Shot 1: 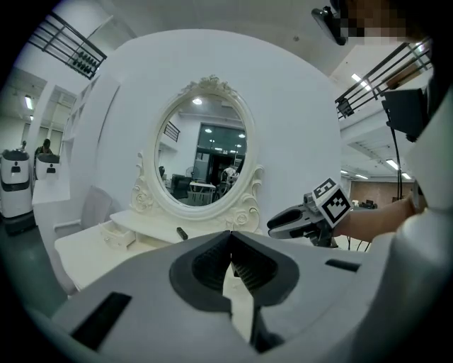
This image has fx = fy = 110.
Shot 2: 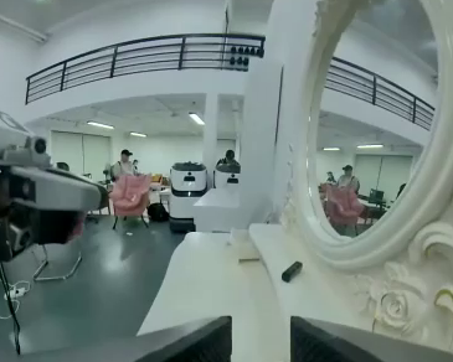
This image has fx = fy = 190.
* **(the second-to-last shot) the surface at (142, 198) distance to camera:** 17.8in
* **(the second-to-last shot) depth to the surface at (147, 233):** 13.6in
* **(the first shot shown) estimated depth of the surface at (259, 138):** 19.1in
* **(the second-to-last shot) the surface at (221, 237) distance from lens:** 3.6in
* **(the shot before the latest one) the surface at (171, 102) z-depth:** 17.2in
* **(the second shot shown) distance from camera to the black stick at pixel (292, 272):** 14.0in
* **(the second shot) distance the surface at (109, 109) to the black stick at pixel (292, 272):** 203.0in
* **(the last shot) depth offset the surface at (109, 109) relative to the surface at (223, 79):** 33.6in
